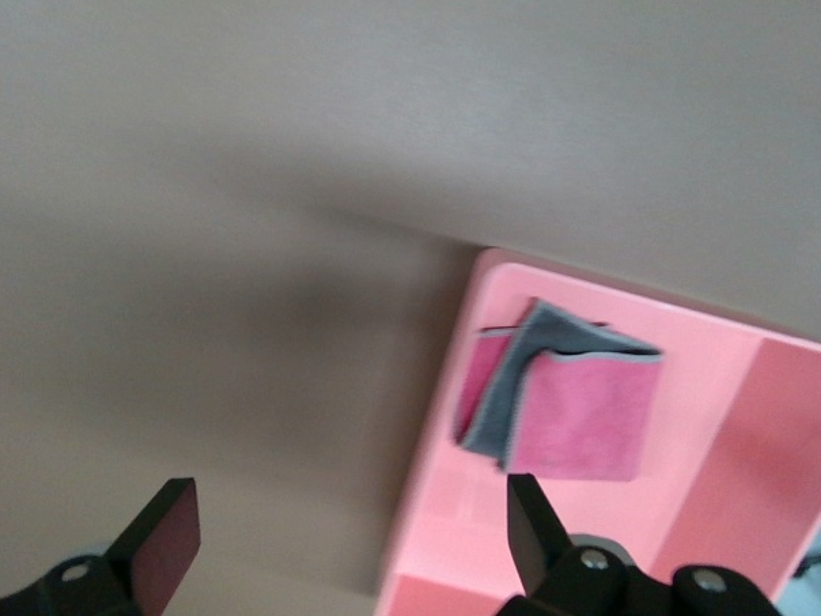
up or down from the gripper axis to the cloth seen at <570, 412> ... down
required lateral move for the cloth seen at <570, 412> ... right
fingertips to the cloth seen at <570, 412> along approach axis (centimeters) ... 24.1
